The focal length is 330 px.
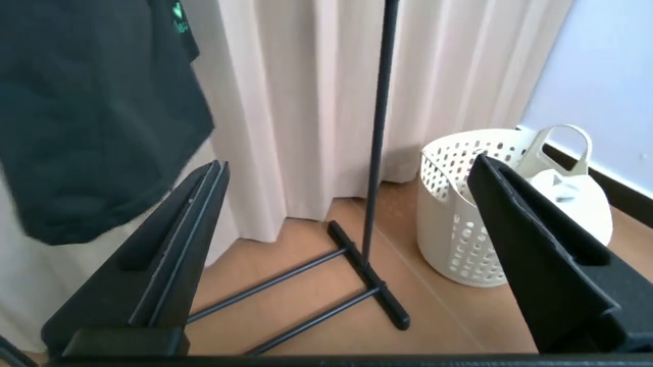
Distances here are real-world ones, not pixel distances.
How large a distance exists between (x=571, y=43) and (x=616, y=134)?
378mm

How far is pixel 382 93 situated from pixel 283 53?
310mm

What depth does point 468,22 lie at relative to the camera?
1.029m

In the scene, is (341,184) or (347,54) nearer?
(347,54)

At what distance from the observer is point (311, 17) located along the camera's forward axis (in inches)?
30.17

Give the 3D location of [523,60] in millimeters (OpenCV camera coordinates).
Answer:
(770, -481, 1267)

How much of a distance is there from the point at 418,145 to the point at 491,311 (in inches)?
23.25

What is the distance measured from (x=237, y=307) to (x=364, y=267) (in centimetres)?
39.0

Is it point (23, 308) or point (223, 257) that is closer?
point (23, 308)

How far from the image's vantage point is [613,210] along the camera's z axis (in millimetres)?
1223

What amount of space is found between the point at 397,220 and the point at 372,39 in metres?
0.628

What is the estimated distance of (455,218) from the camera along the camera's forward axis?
82.5cm

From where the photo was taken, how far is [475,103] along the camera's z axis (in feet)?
4.199

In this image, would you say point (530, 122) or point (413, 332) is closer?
point (413, 332)

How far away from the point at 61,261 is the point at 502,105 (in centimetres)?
158.2

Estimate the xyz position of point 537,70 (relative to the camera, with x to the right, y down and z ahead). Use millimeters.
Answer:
(870, -468, 1342)

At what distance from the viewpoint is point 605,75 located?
46.41 inches

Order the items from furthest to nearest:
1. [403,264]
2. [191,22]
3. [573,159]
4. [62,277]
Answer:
[573,159]
[403,264]
[62,277]
[191,22]

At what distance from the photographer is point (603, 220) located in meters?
0.739

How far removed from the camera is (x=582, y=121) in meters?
1.284

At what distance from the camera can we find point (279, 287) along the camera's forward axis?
1.000m

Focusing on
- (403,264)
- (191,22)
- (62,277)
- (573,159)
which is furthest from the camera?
(573,159)

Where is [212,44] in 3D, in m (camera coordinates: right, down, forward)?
(-0.238, -0.304, 0.711)
